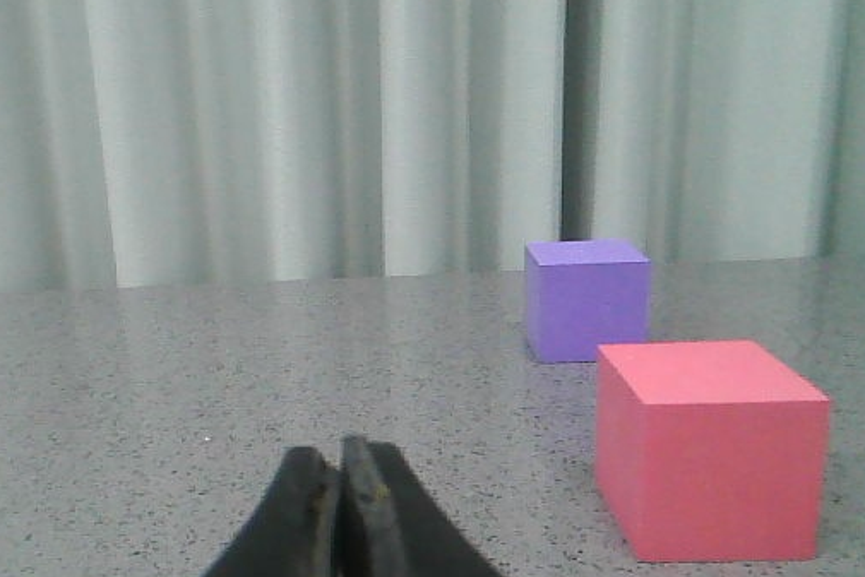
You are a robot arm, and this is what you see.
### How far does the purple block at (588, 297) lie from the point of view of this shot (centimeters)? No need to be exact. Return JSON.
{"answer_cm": 48}

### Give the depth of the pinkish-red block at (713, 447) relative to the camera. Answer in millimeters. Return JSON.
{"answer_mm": 284}

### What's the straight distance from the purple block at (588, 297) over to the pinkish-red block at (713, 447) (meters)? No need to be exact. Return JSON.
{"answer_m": 0.20}

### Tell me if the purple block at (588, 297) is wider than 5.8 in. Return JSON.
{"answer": false}

